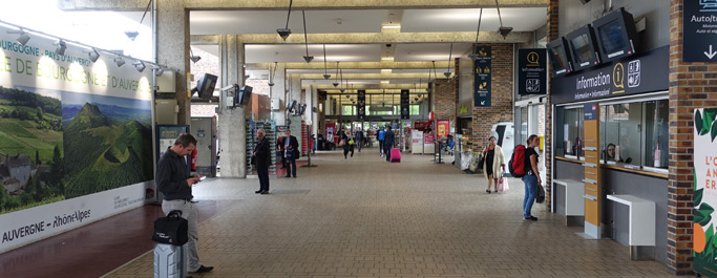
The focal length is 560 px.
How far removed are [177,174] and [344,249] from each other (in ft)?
7.70

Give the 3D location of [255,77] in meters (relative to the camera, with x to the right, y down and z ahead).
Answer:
(-5.10, -3.07, 27.68)

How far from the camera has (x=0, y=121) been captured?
6.59m

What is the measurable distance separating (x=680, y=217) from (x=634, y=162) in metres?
1.60

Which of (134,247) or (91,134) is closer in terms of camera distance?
(134,247)

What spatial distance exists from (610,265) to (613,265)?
0.03 metres

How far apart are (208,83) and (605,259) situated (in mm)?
9279

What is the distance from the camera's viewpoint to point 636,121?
23.0 ft

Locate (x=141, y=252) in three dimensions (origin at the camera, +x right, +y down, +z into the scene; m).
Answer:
(-2.59, 1.35, 6.64)

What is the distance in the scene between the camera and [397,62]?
81.6 ft

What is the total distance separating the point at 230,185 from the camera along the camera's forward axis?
571 inches

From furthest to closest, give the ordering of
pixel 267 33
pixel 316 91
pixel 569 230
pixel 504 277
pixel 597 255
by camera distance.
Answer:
pixel 316 91, pixel 267 33, pixel 569 230, pixel 597 255, pixel 504 277

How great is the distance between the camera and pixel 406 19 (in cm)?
1358

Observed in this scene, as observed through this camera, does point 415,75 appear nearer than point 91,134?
No

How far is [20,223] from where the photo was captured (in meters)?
6.78

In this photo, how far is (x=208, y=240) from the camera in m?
7.28

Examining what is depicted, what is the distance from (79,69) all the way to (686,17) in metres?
7.97

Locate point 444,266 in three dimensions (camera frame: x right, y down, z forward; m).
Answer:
(0.90, 1.34, 5.85)

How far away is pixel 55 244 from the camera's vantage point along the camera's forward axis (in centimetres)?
694

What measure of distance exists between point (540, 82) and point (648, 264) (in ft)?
18.5

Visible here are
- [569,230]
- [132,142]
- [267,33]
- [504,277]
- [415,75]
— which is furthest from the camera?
[415,75]

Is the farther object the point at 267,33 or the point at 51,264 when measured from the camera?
the point at 267,33

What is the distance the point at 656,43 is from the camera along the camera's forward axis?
19.9 feet
